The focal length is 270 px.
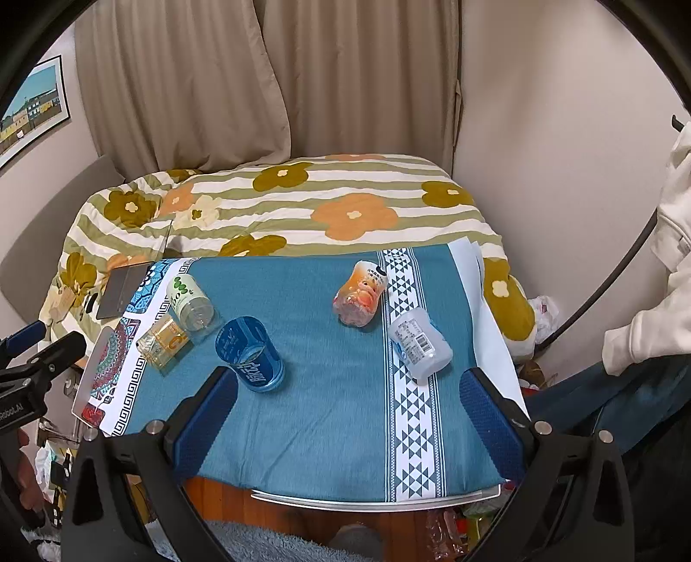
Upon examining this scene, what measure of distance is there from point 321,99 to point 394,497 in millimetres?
1539

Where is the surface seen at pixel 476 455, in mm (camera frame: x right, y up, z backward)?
(150, -189, -239)

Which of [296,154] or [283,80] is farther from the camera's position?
[296,154]

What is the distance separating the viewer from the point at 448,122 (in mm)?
1126

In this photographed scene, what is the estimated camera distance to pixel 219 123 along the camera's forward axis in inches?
43.98

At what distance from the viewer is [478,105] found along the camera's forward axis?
83.1 centimetres

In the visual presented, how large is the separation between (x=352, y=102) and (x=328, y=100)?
12.9cm

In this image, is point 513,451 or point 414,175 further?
point 414,175

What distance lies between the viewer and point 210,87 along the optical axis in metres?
0.945

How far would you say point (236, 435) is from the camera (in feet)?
0.904

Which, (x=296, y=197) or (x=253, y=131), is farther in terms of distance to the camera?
(x=253, y=131)

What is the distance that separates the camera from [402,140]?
130.5 cm

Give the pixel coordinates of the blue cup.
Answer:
(250, 354)

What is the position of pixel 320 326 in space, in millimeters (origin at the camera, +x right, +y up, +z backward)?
(-38, -49, -381)

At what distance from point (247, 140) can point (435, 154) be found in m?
1.061

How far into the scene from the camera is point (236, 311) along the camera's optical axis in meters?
0.404

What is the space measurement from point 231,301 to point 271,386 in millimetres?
184

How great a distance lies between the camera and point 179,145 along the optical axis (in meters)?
1.184
